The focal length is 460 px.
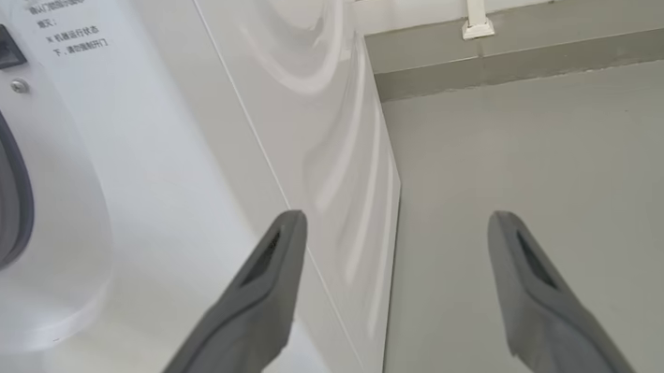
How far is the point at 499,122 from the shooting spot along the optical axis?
92.7 cm

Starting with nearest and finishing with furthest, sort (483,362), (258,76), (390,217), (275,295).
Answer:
(275,295)
(258,76)
(483,362)
(390,217)

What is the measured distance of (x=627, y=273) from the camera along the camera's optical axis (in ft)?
1.84

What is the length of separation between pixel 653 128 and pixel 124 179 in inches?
33.75

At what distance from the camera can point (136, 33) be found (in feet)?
0.74

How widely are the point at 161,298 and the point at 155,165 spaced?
130mm

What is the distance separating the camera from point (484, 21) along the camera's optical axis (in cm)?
110.3

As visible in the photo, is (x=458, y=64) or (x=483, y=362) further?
(x=458, y=64)

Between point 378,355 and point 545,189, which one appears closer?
point 378,355

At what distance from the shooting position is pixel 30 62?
267 mm

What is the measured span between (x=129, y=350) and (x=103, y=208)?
0.16 metres

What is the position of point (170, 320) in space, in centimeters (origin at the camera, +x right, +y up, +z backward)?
(-12.5, -10.5, -37.3)

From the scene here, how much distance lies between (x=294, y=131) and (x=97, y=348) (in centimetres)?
25.7

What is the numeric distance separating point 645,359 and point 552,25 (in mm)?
848

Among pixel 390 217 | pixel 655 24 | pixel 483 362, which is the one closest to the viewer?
pixel 483 362

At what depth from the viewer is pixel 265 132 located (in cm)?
32.7

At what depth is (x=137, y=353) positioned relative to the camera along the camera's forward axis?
41.8 centimetres

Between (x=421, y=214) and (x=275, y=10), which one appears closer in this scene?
(x=275, y=10)

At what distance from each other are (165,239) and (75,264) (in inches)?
4.58

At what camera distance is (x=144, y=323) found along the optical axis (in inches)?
15.05

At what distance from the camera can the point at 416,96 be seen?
112.5cm

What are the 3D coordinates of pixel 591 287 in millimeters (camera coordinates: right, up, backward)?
(338, -133, -563)

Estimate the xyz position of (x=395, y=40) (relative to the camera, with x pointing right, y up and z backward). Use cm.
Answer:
(17.7, 40.4, -126.3)
